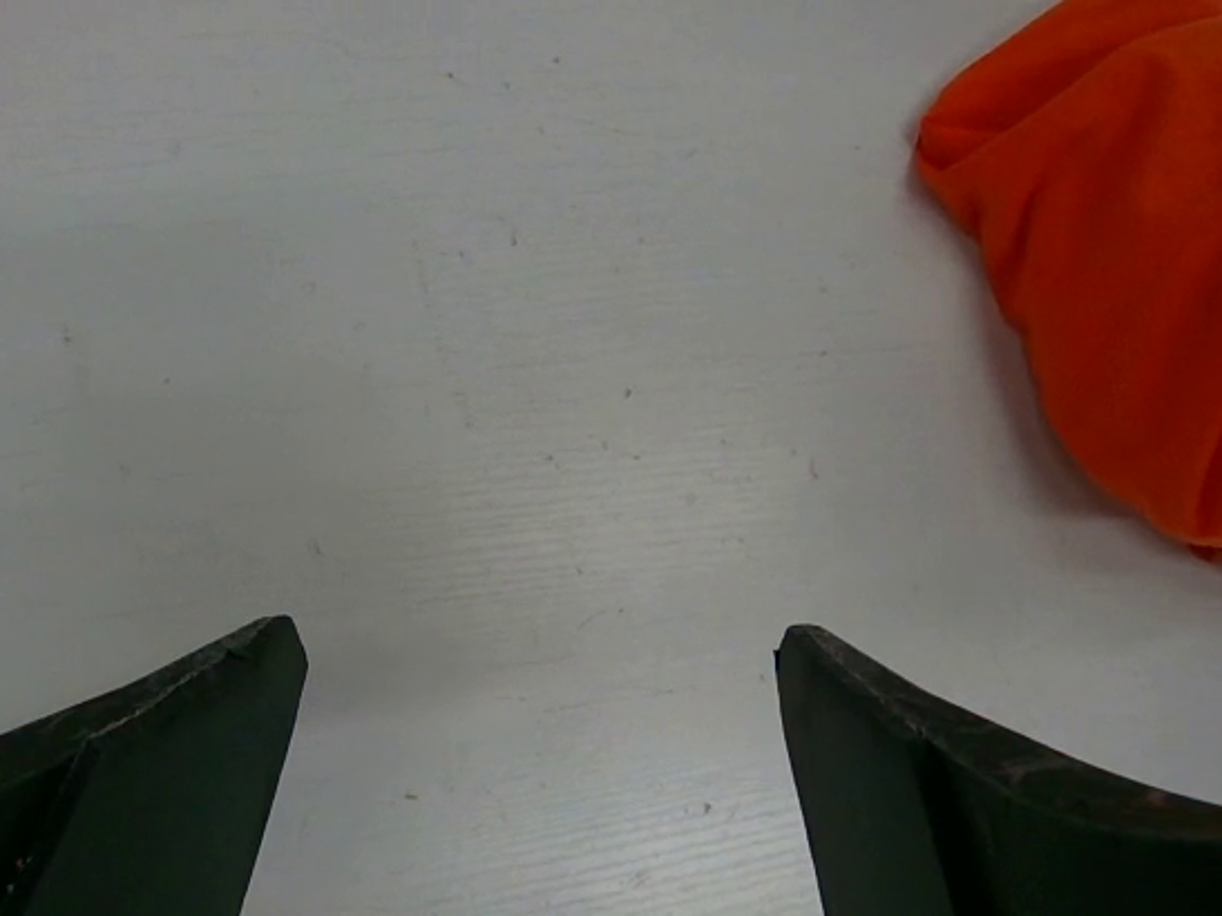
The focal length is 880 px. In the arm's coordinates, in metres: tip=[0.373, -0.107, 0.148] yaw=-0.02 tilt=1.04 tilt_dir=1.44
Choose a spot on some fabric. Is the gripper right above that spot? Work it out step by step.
Fabric: at (1115, 150)
Where the gripper would land: (475, 656)
Offset right in the picture ≈ 0.187 m
Offset up in the picture ≈ 0.153 m
Picture right, in the arm's axes = (cos(yaw), sin(yaw)) = (cos(-0.02), sin(-0.02)) = (1.000, -0.020)
Picture up, in the arm's axes = (-sin(yaw), cos(yaw)) = (0.020, 1.000)
Move = offset right × picture right + offset up × picture up = 0.187 × (1.000, -0.020) + 0.153 × (0.020, 1.000) = (0.190, 0.149) m
Target = tip + move = (0.373, -0.107) + (0.190, 0.149) = (0.563, 0.042) m
Length of the move = √(0.190² + 0.149²) = 0.241 m
Lined up (within 0.02 m)? 0.241 ≥ 0.02, so no
